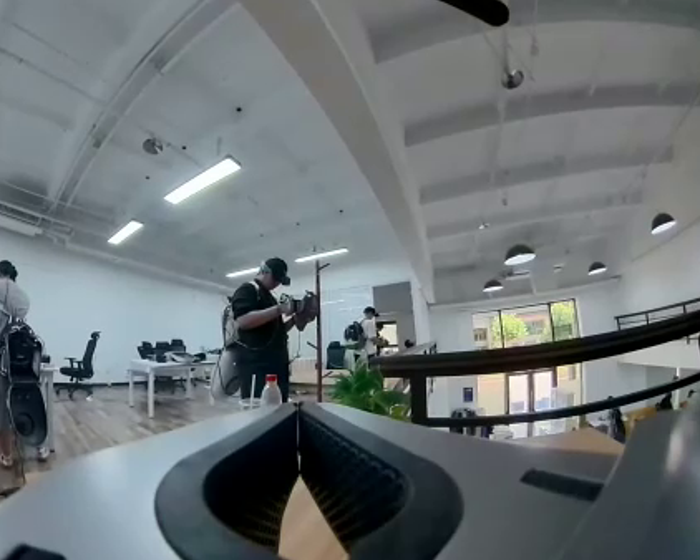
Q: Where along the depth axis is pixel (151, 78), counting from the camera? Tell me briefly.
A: From where the picture was taken, pixel (151, 78) is about 1.44 meters away.
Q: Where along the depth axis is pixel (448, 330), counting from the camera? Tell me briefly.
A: From where the picture was taken, pixel (448, 330) is about 7.11 meters away.
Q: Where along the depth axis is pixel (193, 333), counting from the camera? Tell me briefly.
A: From where the picture was taken, pixel (193, 333) is about 5.49 meters away.
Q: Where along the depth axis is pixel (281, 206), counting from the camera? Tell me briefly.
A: From where the picture was taken, pixel (281, 206) is about 4.39 meters away.
